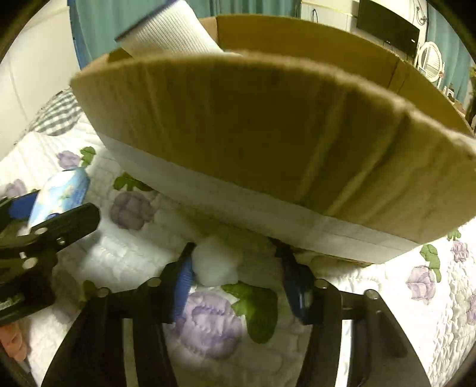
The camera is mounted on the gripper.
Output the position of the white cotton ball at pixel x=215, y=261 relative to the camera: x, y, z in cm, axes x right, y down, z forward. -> (-1.2, 3.5, 10.1)
